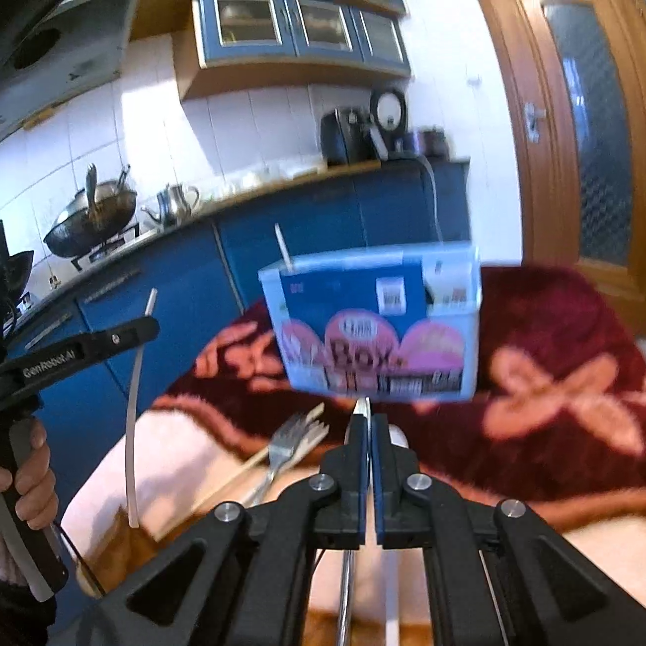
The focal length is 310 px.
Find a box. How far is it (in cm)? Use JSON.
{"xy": [379, 321], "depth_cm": 23.0}
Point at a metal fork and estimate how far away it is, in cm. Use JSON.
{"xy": [285, 440], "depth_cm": 23.2}
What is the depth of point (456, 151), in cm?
127.3
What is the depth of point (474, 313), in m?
0.218
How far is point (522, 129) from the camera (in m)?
0.965
